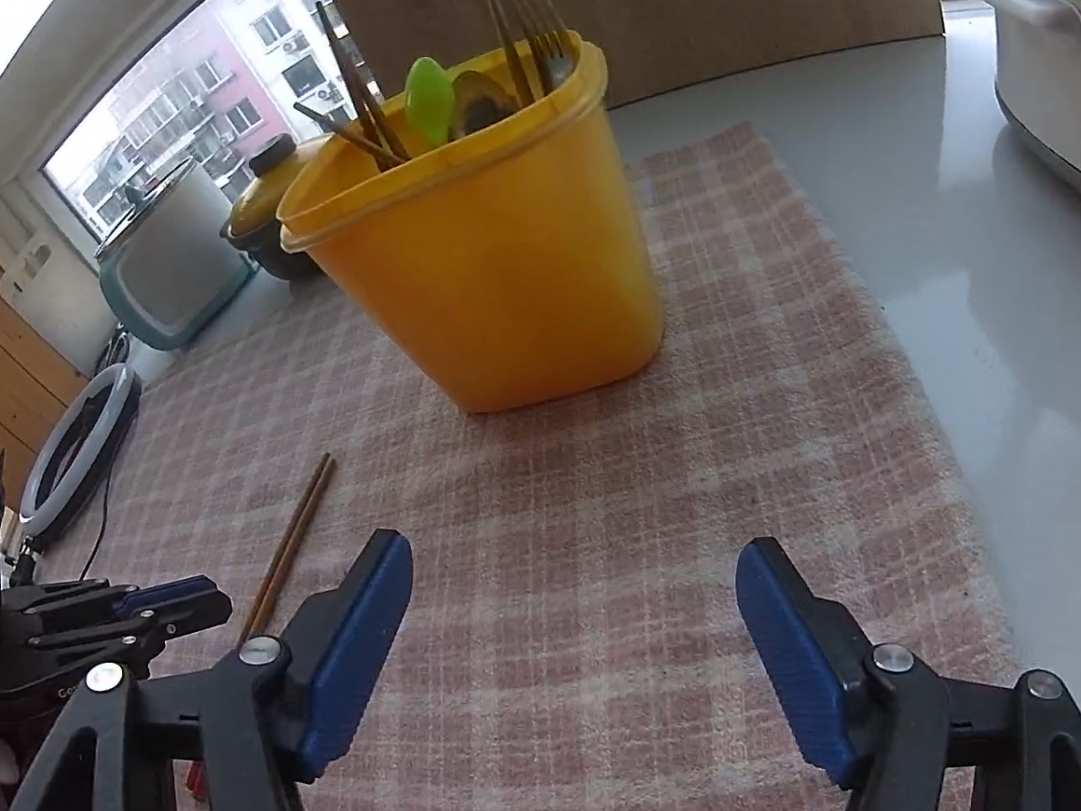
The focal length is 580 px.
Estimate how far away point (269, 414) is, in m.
0.382
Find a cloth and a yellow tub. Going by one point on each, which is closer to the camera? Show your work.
Cloth: pixel (574, 762), depth ≈ 17.2 cm
Yellow tub: pixel (497, 253), depth ≈ 20.6 cm
Depths: 17.2 < 20.6
Answer: cloth
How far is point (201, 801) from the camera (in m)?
0.199
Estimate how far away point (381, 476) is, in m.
0.299
